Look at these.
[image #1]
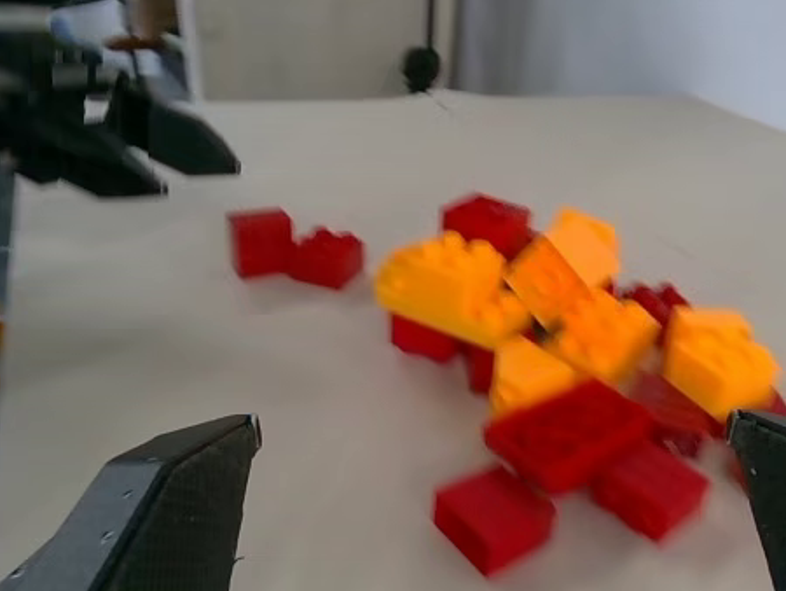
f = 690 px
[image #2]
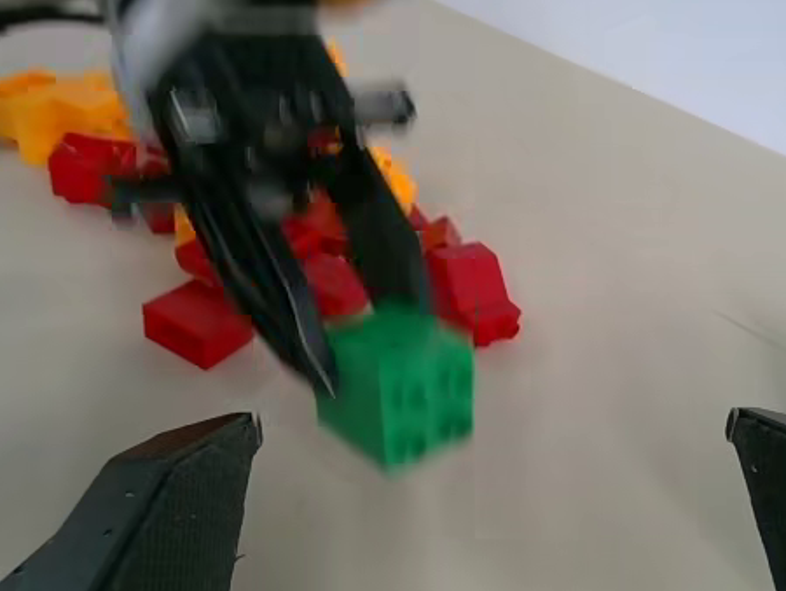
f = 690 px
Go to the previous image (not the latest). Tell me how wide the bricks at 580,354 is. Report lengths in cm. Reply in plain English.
Approximately 4 centimetres.
